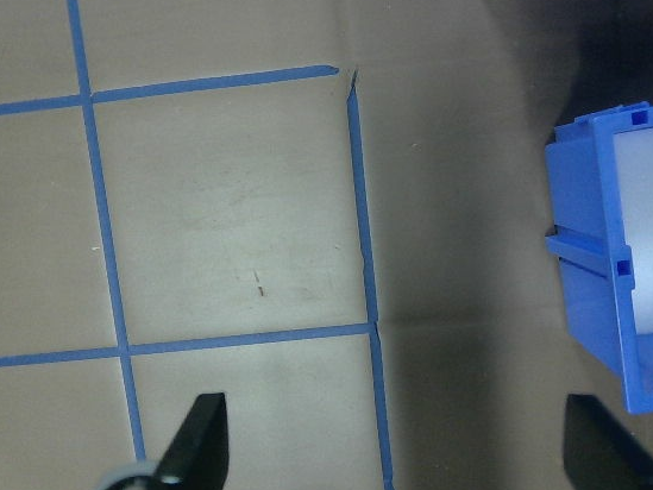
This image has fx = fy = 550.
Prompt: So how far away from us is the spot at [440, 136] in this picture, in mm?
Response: 487 mm.

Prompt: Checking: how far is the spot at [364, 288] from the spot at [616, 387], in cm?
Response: 25.1 cm.

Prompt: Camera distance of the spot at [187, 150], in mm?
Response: 505 mm.

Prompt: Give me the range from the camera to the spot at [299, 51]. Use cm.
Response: 48.5 cm.

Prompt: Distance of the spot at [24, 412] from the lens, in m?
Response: 0.551 m.

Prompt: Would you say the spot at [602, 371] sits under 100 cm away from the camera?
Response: Yes.

